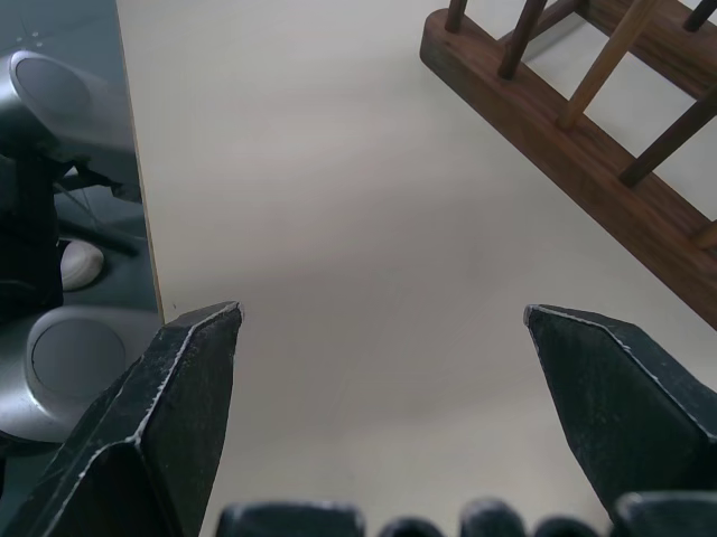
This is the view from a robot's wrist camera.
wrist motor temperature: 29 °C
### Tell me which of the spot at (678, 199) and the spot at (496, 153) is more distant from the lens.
spot at (496, 153)

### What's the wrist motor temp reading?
The wrist motor is reading 29 °C.

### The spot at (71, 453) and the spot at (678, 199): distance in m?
0.231

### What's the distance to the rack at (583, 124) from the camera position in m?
0.210

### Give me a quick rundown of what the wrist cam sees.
The camera looks down at a pale tabletop, with two dark, worn gripper fingers in the foreground. A brown wooden piece with upright pegs sits at the upper right. Past the table's left edge there are silver and black rounded parts and a bit of a white shoe near the floor.

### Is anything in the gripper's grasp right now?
No, the jaws are open with nothing between them.

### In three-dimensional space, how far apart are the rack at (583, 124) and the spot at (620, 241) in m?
0.059

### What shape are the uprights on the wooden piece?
They're thin, round rods.

